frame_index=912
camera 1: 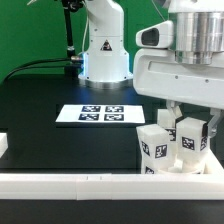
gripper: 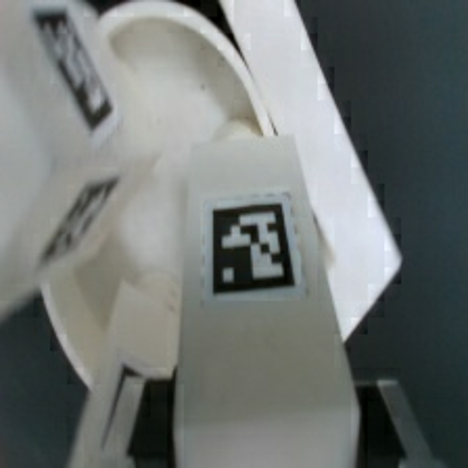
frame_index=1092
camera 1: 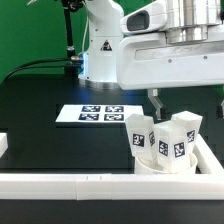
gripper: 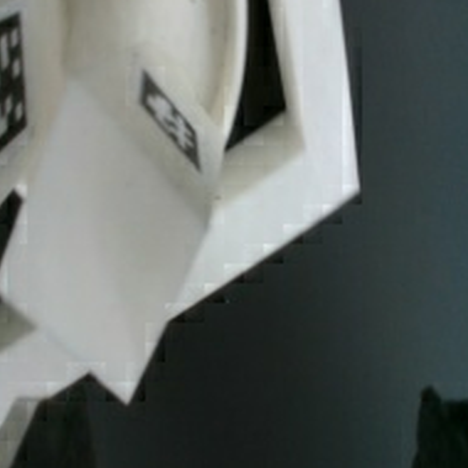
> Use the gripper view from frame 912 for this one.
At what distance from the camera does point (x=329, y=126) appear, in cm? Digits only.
12.4
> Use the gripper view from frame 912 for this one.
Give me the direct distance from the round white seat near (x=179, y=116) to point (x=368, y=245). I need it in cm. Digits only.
8.6
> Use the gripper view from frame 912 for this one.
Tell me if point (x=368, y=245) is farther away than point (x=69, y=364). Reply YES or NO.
NO
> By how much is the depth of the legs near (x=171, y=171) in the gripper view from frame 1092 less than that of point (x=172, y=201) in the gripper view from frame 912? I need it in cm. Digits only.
5.9
